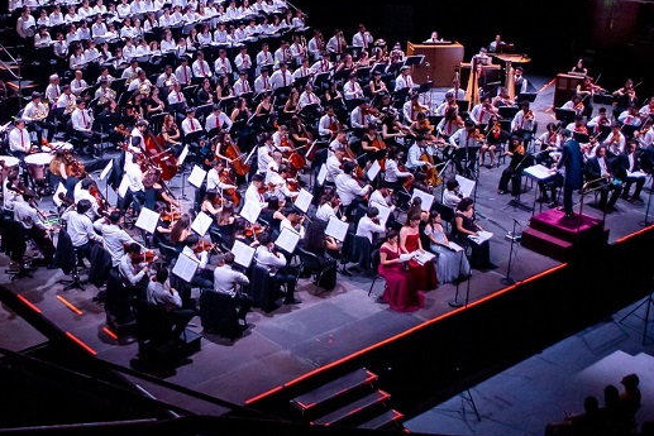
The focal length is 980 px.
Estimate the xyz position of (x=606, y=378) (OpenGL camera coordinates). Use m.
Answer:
(3.64, -2.10, -13.80)

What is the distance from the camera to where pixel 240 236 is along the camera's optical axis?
12.5 metres

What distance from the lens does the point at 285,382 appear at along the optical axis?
10839 mm

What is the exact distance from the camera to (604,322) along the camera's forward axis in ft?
51.0

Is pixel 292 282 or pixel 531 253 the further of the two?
pixel 531 253

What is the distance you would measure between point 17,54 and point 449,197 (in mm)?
9561

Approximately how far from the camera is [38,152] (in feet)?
49.6

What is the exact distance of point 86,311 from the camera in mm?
11955

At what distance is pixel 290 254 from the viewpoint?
12.6 meters

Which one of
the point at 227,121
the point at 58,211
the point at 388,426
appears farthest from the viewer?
the point at 227,121

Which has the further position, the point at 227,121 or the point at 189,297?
the point at 227,121

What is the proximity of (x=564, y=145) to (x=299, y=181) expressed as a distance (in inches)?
164

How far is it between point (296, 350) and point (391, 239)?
2203mm

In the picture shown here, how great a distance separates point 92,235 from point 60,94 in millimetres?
5166

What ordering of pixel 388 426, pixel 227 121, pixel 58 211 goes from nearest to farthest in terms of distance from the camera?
pixel 388 426 < pixel 58 211 < pixel 227 121

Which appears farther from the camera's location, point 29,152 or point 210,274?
point 29,152

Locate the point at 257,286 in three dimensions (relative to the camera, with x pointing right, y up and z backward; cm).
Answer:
(-87, -86, -1233)

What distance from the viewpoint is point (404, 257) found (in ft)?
41.5

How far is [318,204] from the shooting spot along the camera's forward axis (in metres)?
13.4

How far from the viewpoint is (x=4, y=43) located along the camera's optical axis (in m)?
19.7

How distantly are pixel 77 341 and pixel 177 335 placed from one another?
117 centimetres

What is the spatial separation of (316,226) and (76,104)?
559 cm

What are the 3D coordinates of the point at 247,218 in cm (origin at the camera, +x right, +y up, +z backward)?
(-103, 0, -1276)
